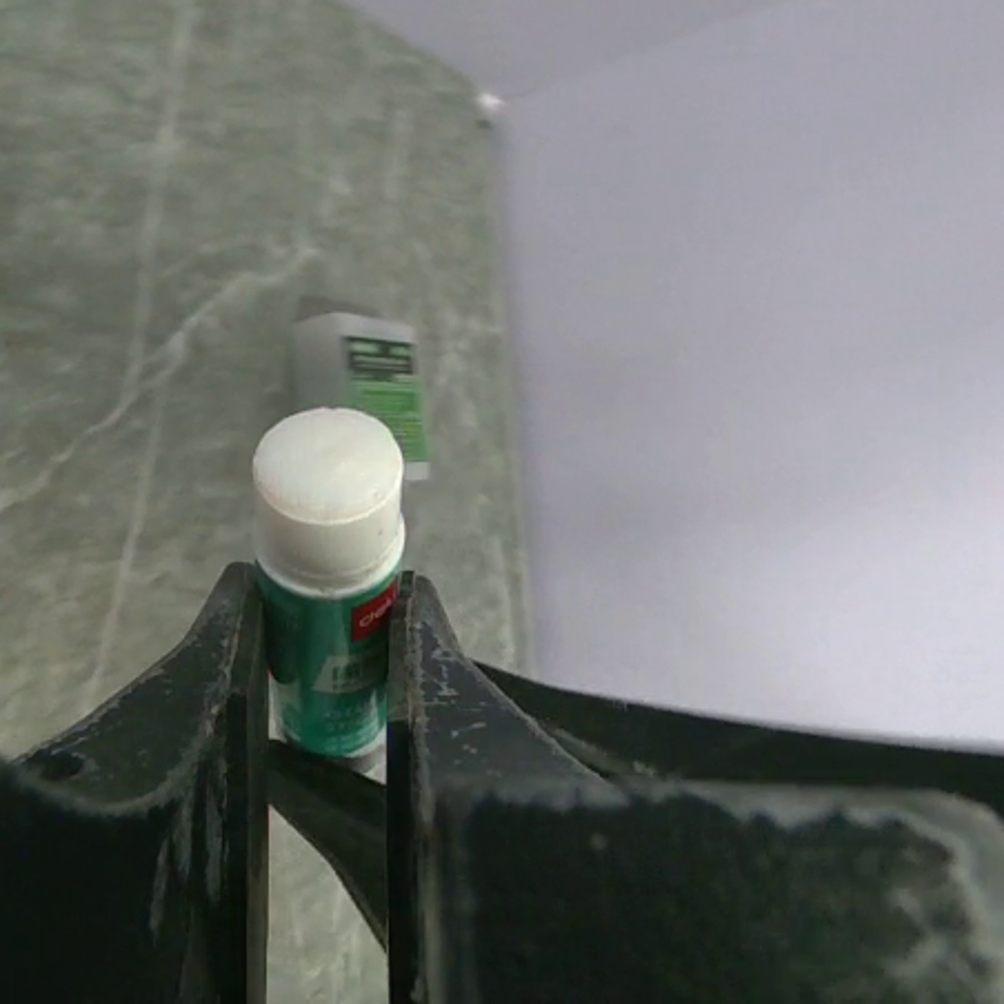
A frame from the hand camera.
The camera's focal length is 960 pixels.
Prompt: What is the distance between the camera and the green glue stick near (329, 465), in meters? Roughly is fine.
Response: approximately 0.11 meters

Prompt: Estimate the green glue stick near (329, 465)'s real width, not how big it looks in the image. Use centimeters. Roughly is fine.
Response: approximately 2 centimeters

